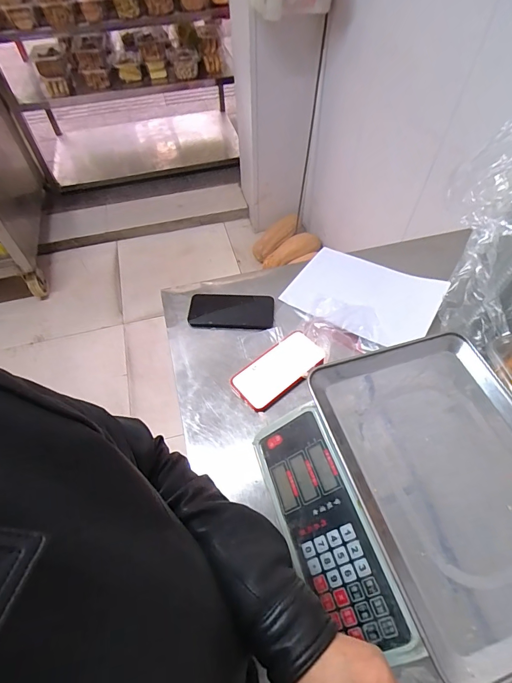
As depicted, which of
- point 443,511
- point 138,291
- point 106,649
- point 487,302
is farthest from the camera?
point 138,291

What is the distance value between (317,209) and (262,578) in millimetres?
1675

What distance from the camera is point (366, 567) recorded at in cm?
39.1

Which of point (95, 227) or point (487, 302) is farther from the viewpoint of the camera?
point (95, 227)

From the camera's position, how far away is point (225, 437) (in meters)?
0.57

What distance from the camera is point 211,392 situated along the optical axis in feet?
1.99

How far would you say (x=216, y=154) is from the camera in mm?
2305

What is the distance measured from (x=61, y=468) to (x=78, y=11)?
2050 millimetres

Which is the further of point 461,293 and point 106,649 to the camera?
point 461,293

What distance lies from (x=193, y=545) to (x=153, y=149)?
2.51m

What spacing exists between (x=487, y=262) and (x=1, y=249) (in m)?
1.74

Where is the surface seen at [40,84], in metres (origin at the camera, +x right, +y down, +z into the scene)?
(-1.091, -1.301, 1.861)

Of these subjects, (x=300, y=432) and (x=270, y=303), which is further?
(x=270, y=303)

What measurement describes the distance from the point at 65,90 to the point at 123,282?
0.95 m

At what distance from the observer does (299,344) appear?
64.1cm

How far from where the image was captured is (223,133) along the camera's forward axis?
8.095 ft

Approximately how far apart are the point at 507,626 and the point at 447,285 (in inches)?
20.72

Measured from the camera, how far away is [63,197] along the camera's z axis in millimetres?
2128

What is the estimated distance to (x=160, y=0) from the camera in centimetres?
164.2

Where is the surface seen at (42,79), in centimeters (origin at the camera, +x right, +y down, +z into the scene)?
(-103.9, -127.5, 178.6)

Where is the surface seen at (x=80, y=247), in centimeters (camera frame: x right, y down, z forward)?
(-91.9, -49.2, 192.1)

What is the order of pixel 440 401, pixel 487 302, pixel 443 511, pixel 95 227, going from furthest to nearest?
pixel 95 227, pixel 487 302, pixel 440 401, pixel 443 511

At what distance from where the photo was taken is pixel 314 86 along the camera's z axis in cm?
154.1
